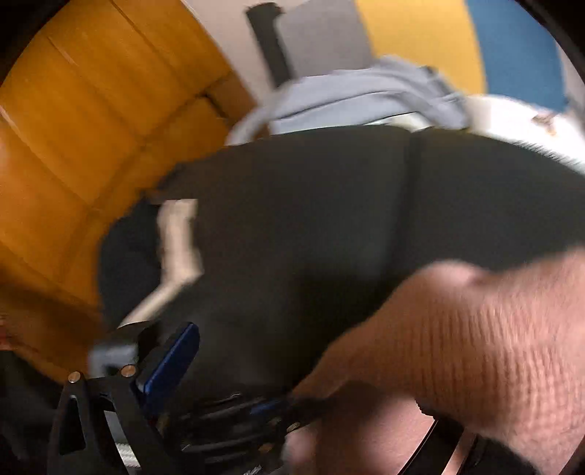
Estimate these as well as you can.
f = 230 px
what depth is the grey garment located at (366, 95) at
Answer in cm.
48
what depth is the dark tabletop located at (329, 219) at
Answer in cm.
26
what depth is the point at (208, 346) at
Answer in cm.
24
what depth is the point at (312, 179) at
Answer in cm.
31
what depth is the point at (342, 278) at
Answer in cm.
21
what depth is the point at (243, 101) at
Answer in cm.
118
